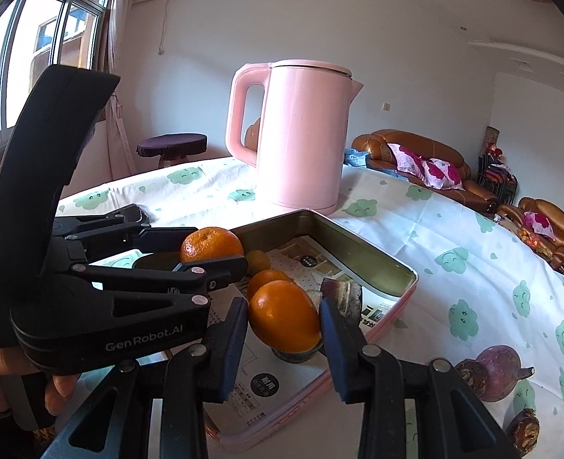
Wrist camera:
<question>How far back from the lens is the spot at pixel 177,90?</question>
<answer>1.9 metres</answer>
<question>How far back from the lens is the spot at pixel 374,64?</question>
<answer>2.1 metres</answer>
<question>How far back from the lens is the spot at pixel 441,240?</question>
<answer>0.3 metres</answer>
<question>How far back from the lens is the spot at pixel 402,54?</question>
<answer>2.1 metres</answer>
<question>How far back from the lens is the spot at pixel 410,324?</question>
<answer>0.2 metres</answer>
